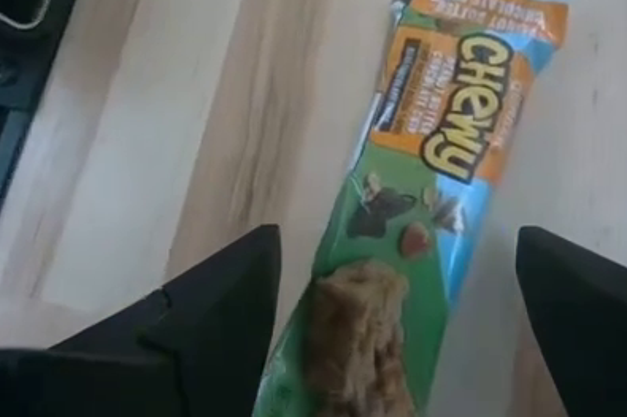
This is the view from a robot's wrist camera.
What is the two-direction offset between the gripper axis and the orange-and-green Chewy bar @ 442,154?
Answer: Right by 0.01 meters / up by 0.02 meters.
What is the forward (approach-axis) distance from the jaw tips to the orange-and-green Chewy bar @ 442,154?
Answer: 0.01 meters.
